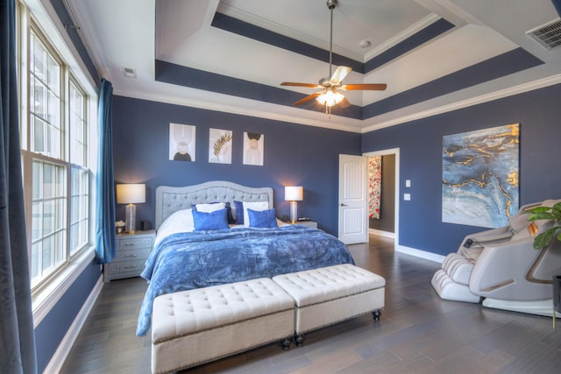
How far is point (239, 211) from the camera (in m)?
4.17
